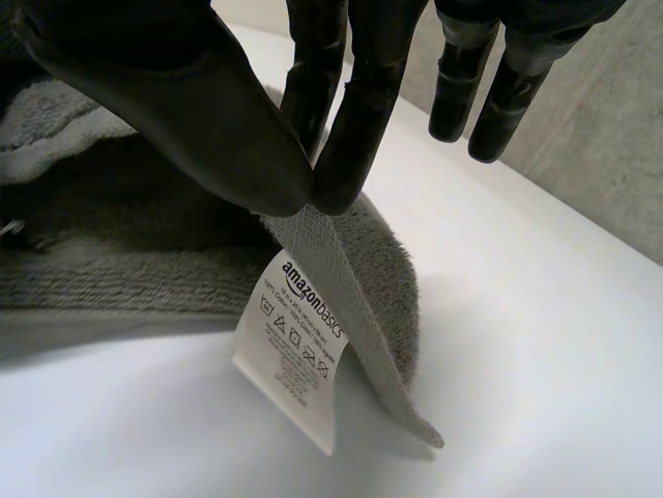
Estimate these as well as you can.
Give the depth of the spot at pixel [419, 447] relative to the camera. In cm, please. Number only.
21.1
Depth of the spot at pixel [435, 182] from the viewer, in cm? Number only.
47.5
What is the Euclidean distance between the spot at pixel [509, 208] and the spot at pixel [662, 393], in cm? Number only.
24.8
Need depth of the spot at pixel [625, 339] from the camera. In cm, please. Number only.
34.1
Where along the depth axis is the spot at pixel [555, 211], counting from the camera, in cm? Number only.
53.9
Report the depth value at the spot at pixel [509, 208]. In cm, please. Number only.
49.1
